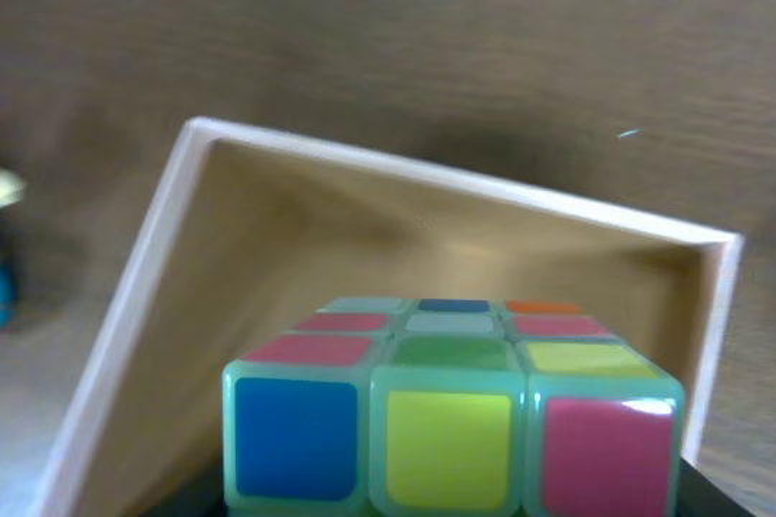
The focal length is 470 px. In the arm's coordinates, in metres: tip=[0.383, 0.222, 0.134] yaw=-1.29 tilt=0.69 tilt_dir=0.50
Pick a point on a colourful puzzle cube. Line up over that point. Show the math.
Colourful puzzle cube: pixel (298, 382)
Spot straight below the gripper: (431, 427)
Offset right in the image: about -0.008 m
Offset up in the image: about 0.009 m
Image right, in the arm's axes = (cos(yaw), sin(yaw)) = (cos(-1.29), sin(-1.29)) = (0.277, -0.961)
Image up, in the arm's axes = (-sin(yaw), cos(yaw)) = (0.961, 0.277)
Move = offset right * image right + offset up * image up = -0.008 * (0.277, -0.961) + 0.009 * (0.961, 0.277) = (0.006, 0.010) m
Goal = tip + move = (0.383, 0.222) + (0.006, 0.010) = (0.389, 0.232) m
Distance to move = sqrt(0.006^2 + 0.010^2) = 0.012 m
Already lined up (within 0.02 m)? 0.012 < 0.02, so yes
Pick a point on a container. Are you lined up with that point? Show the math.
Container: pixel (298, 221)
Spot straight below the gripper: (431, 427)
Offset right in the image: about -0.100 m
Offset up in the image: about 0.091 m
Image right, in the arm's axes = (cos(yaw), sin(yaw)) = (cos(-1.29), sin(-1.29)) = (0.277, -0.961)
Image up, in the arm's axes = (-sin(yaw), cos(yaw)) = (0.961, 0.277)
Move = offset right * image right + offset up * image up = -0.100 * (0.277, -0.961) + 0.091 * (0.961, 0.277) = (0.060, 0.121) m
Goal = tip + move = (0.383, 0.222) + (0.060, 0.121) = (0.443, 0.343) m
Distance to move = sqrt(0.060^2 + 0.121^2) = 0.135 m
Lined up (within 0.02 m)? 0.135 >= 0.02, so no
